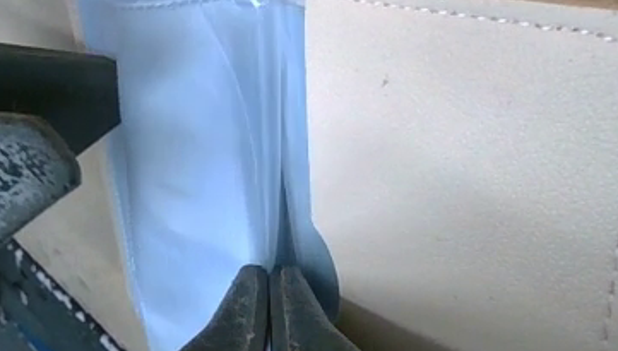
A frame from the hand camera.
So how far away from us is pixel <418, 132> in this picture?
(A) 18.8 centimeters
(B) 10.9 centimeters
B
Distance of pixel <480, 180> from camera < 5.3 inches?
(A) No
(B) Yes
B
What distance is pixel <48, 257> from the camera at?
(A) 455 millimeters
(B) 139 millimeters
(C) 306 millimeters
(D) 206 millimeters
C
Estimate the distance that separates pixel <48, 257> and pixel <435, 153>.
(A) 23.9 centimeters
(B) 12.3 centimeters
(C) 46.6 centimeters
A
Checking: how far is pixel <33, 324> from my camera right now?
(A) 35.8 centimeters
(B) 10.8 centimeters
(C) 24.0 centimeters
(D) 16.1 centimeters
A
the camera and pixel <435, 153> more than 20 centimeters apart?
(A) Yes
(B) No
B
